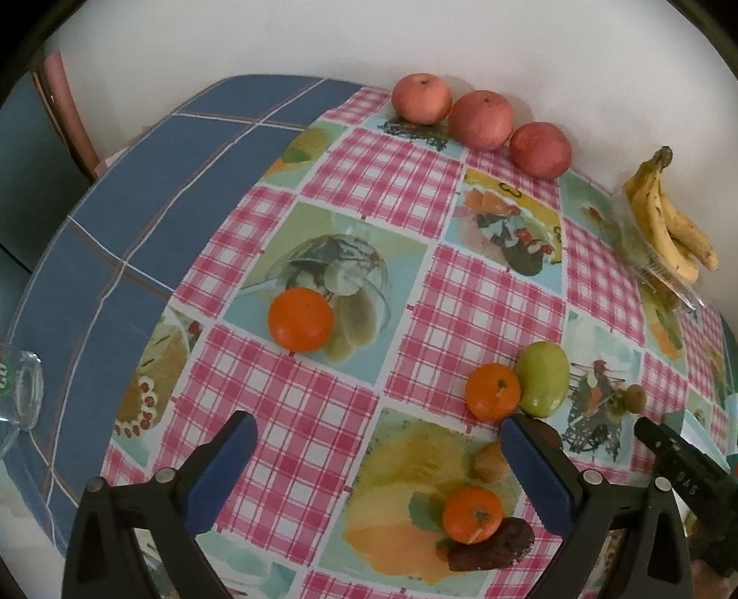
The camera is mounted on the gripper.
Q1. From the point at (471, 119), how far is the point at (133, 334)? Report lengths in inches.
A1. Somewhere around 14.7 in.

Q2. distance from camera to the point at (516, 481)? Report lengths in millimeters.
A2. Around 148 mm.

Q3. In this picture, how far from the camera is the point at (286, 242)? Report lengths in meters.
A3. Around 0.212 m.

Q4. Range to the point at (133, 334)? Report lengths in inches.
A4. Roughly 6.7 in.

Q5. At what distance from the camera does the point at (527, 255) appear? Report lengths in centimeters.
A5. Close to 22.4 cm.

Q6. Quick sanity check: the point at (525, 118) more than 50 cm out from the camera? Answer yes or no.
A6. No.

